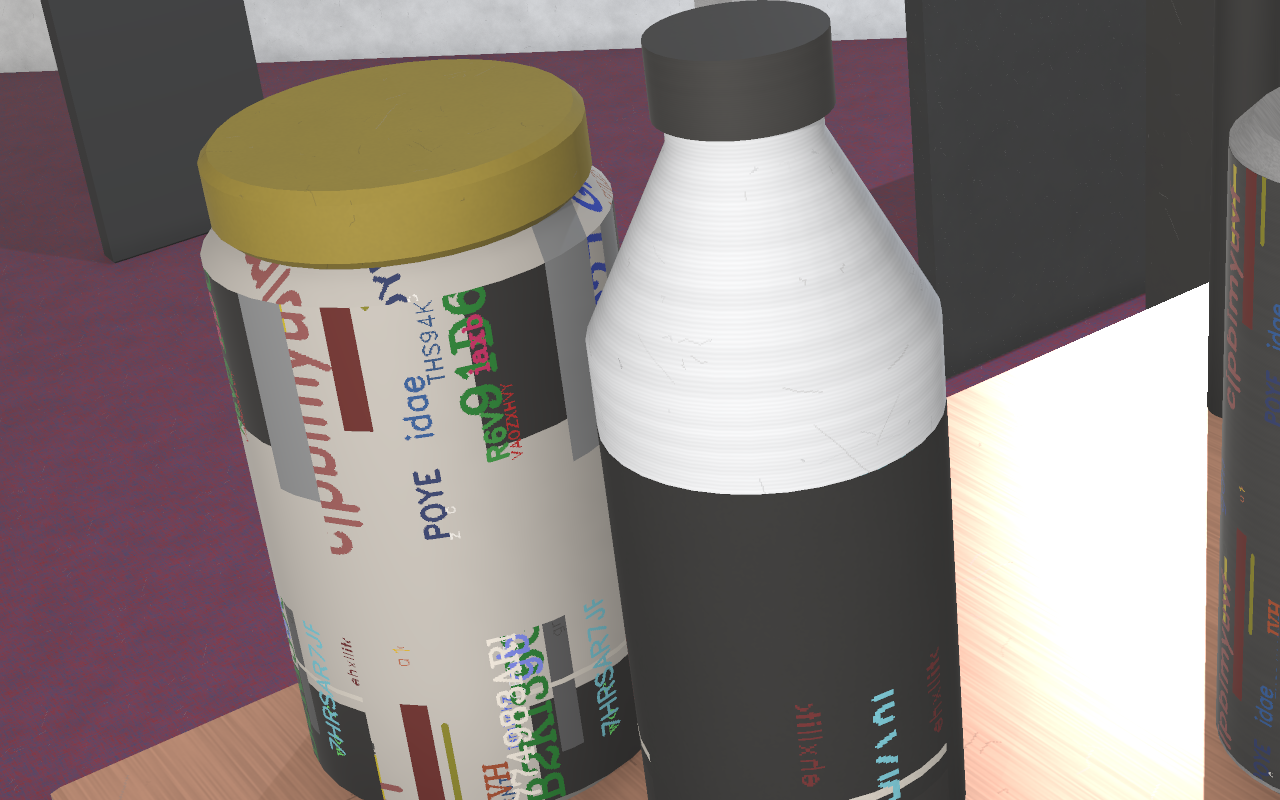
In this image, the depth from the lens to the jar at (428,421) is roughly 372 mm.
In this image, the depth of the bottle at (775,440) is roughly 324 mm.
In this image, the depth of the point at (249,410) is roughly 389 mm.
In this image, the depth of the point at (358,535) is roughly 385 mm.
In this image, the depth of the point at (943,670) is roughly 362 mm.
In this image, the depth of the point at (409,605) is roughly 390 mm.
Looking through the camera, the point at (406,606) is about 391 mm away.
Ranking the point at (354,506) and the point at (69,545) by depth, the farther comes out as the point at (69,545).
